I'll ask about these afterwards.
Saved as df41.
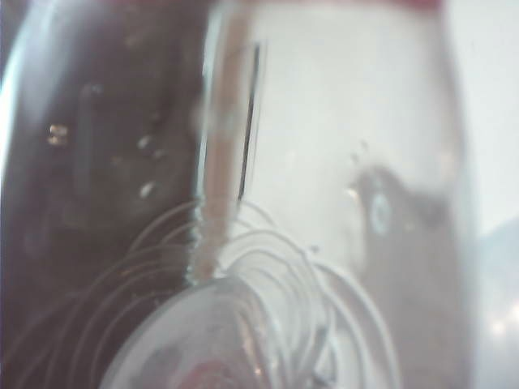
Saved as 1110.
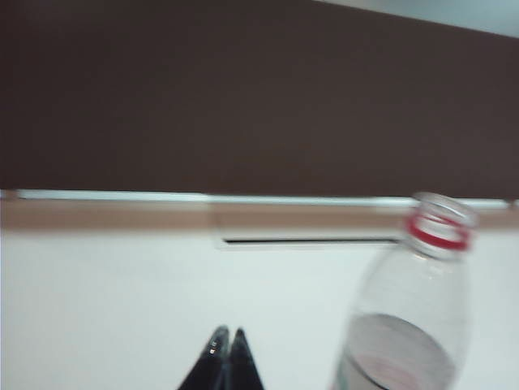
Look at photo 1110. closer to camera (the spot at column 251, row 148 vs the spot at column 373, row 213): The spot at column 251, row 148
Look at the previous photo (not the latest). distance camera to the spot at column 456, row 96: 17.5 centimeters
